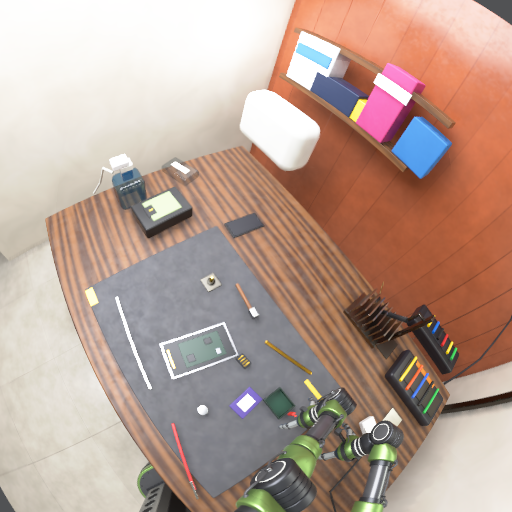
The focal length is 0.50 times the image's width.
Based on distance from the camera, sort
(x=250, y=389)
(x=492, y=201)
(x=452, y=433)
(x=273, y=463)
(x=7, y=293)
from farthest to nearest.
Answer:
1. (x=7, y=293)
2. (x=452, y=433)
3. (x=492, y=201)
4. (x=250, y=389)
5. (x=273, y=463)

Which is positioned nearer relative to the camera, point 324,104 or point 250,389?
point 250,389

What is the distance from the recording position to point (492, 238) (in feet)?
3.562

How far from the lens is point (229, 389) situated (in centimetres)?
88.0

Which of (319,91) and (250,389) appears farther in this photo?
(319,91)

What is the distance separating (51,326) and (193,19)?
2309 mm

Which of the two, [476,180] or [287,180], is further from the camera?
[287,180]

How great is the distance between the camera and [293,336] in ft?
3.442

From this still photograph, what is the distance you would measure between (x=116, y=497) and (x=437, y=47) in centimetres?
331.0

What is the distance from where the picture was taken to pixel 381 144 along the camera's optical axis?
1237 millimetres

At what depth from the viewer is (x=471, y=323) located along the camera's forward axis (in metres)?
1.375

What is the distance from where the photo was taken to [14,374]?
1.134 metres

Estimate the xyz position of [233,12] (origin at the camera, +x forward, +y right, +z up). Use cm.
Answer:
(118.4, -15.2, 164.8)

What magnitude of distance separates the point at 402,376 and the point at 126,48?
7.548 ft

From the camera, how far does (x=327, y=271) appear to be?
127.9cm

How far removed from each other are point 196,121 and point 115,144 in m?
0.689

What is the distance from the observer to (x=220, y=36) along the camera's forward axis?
131.7 centimetres

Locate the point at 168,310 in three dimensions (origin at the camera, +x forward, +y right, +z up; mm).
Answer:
(985, -354, -220)

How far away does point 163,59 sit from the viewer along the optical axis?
49.27 inches

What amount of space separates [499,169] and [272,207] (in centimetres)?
136.2

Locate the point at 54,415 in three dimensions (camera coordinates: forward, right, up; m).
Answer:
(1.114, -1.355, -1.073)

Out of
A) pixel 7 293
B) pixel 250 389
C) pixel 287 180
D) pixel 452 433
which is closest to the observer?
pixel 250 389

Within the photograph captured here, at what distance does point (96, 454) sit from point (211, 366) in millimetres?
1222
